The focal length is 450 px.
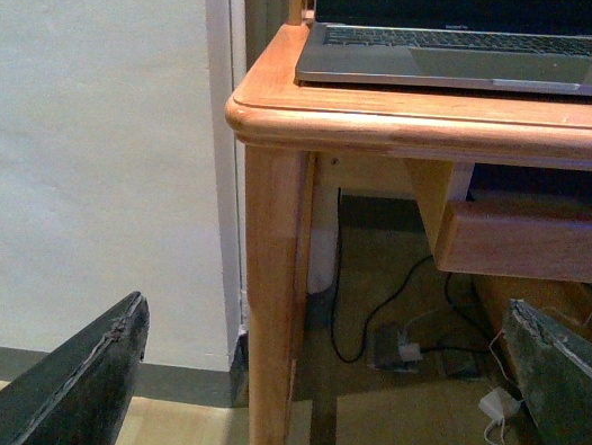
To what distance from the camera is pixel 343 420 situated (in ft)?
3.15

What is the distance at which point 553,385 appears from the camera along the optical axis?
8.6 cm

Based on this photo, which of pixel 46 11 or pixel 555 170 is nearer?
pixel 555 170

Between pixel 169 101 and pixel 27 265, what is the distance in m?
0.42

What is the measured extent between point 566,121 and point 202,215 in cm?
52.2

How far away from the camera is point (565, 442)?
8.4 cm

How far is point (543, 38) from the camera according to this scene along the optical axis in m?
0.46

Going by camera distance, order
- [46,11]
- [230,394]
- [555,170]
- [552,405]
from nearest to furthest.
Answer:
1. [552,405]
2. [555,170]
3. [46,11]
4. [230,394]

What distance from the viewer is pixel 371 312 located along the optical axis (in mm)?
1253

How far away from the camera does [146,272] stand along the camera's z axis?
76.2 centimetres

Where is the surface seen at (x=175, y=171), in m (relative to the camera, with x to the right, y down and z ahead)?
(-0.177, -0.074, 0.651)

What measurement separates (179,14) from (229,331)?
0.55m

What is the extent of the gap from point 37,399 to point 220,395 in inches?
37.14

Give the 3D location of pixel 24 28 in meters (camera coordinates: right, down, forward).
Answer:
(-0.345, -0.246, 0.554)

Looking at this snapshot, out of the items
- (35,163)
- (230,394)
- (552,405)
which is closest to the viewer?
(552,405)

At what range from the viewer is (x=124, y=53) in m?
0.56

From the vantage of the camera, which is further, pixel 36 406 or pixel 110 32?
pixel 110 32

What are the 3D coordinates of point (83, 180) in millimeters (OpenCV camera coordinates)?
(-322, -63, 670)

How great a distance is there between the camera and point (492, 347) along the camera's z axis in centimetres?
116.5

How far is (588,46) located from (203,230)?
538 mm

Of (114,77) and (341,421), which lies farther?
(341,421)

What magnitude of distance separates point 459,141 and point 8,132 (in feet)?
2.09

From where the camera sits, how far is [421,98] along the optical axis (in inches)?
11.74
